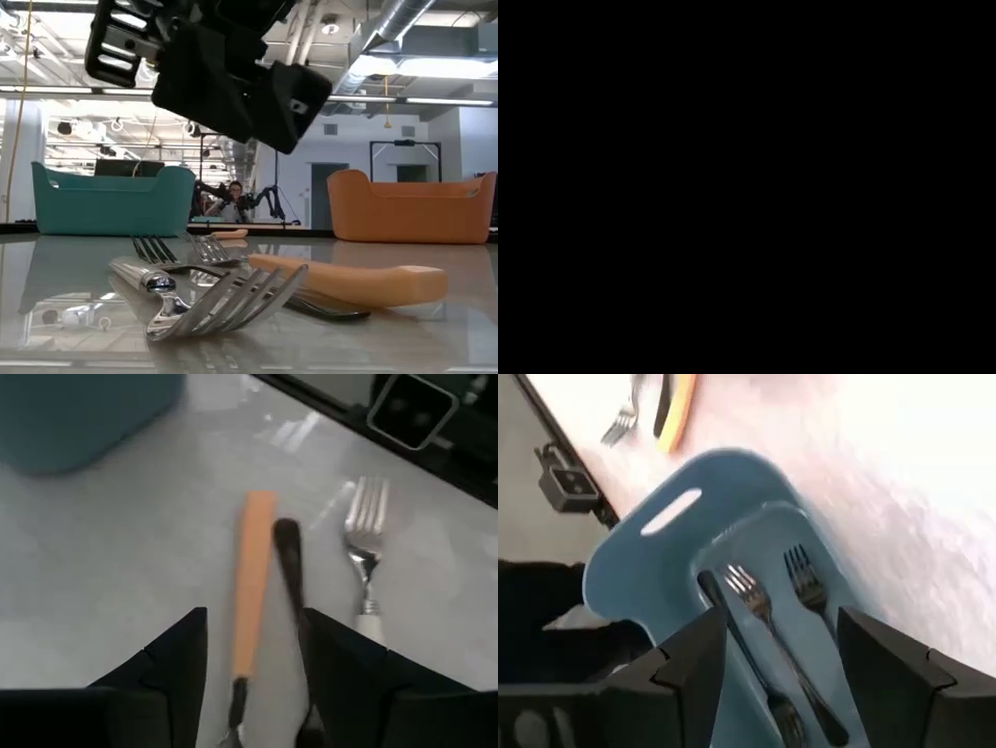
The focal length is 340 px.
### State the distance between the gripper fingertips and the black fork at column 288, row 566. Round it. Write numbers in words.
Fourteen centimetres.

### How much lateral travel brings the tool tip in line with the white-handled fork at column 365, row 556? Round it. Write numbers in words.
Nine centimetres to the right.

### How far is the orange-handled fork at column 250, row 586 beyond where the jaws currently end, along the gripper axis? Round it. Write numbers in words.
Eleven centimetres.

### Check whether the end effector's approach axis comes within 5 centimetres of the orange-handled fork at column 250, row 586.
Yes.

